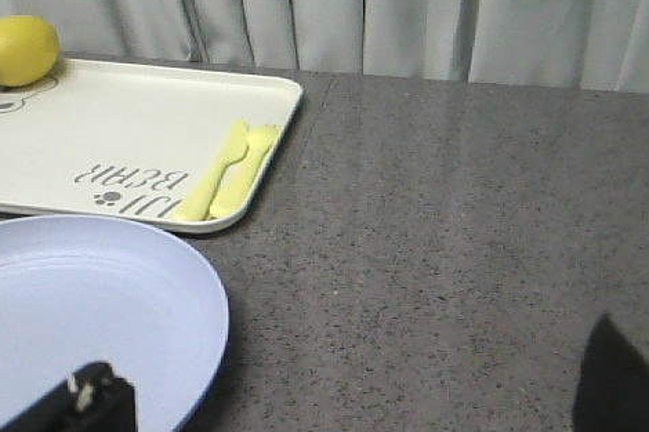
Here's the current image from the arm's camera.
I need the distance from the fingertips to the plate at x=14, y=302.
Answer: Roughly 14.0 inches
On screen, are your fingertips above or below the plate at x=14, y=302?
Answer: Below
